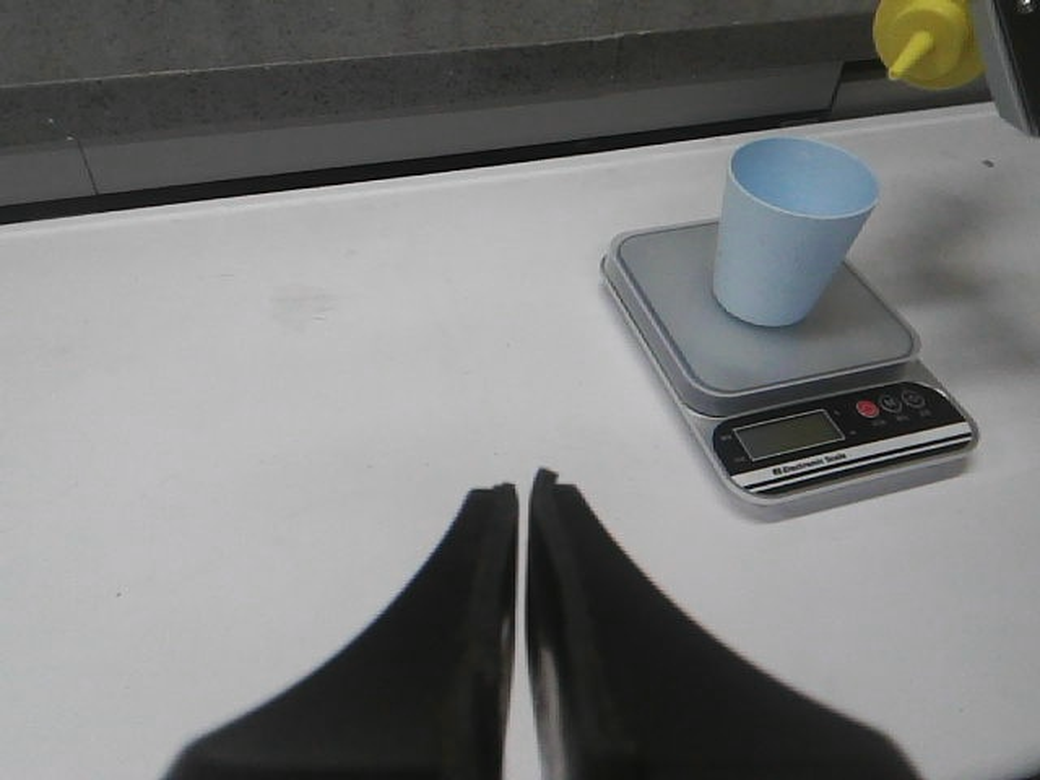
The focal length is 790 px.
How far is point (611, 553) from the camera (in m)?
0.099
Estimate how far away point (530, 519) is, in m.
0.120
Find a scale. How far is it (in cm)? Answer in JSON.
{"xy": [818, 405], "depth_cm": 42.8}
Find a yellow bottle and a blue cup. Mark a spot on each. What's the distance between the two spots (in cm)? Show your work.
Yellow bottle: pixel (927, 44), depth: about 38.1 cm
Blue cup: pixel (800, 199), depth: about 44.1 cm
Difference in the image plane: about 7.2 cm
Depth difference = 44.1 - 38.1 = 6.0 cm
Distance = sqrt(difference in the image plane^2 + depth difference^2) = sqrt(7.2^2 + 6.0^2) = 9.4 cm
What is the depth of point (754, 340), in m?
0.440
